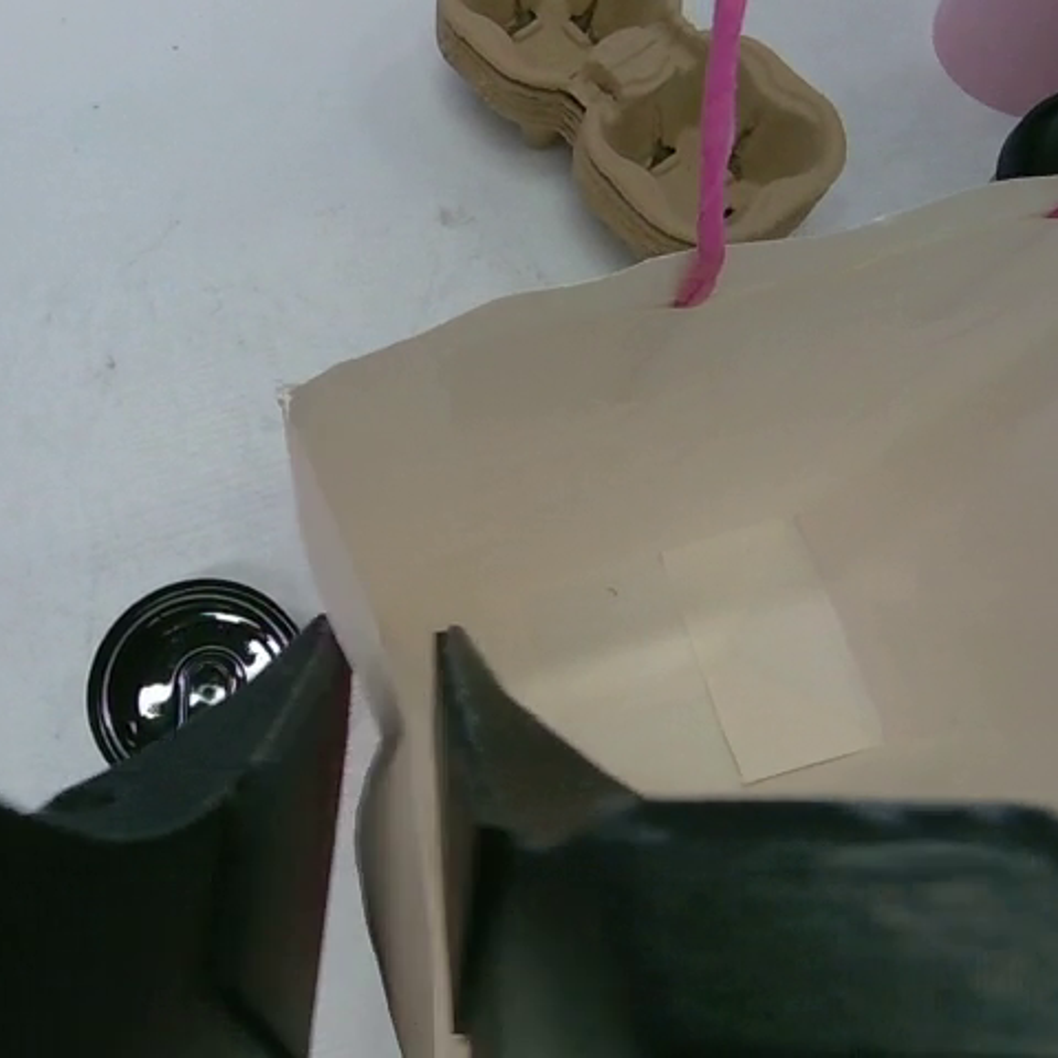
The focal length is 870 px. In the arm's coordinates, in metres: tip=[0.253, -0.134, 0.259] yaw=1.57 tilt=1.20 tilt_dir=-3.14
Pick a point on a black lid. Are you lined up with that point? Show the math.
Black lid: at (195, 638)
Where the gripper would land if lowered straight down: (414, 751)
Offset right in the picture ≈ -0.091 m
Offset up in the picture ≈ 0.041 m
Picture right, in the arm's axes = (cos(yaw), sin(yaw)) = (cos(1.57), sin(1.57)) = (0.001, 1.000)
Picture up, in the arm's axes = (-sin(yaw), cos(yaw)) = (-1.000, 0.001)
Move = offset right × picture right + offset up × picture up = -0.091 × (0.001, 1.000) + 0.041 × (-1.000, 0.001) = (-0.041, -0.091) m
New position = tip + move = (0.253, -0.134) + (-0.041, -0.091) = (0.212, -0.225) m
Length of the move = √((-0.041)² + (-0.091)²) = 0.100 m
Lined up (within 0.02 m)? 0.100 ≥ 0.02, so no
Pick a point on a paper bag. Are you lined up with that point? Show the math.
Paper bag: at (787, 538)
Where the gripper would land if lowered straight down: (414, 751)
Offset right in the picture ≈ 0.172 m
Offset up in the picture ≈ 0.098 m
Picture right, in the arm's axes = (cos(yaw), sin(yaw)) = (cos(1.57), sin(1.57)) = (0.001, 1.000)
Picture up, in the arm's axes = (-sin(yaw), cos(yaw)) = (-1.000, 0.001)
Move = offset right × picture right + offset up × picture up = 0.172 × (0.001, 1.000) + 0.098 × (-1.000, 0.001) = (-0.098, 0.172) m
New position = tip + move = (0.253, -0.134) + (-0.098, 0.172) = (0.155, 0.038) m
Length of the move = √((-0.098)² + 0.172²) = 0.198 m
Lined up (within 0.02 m)? 0.198 ≥ 0.02, so no
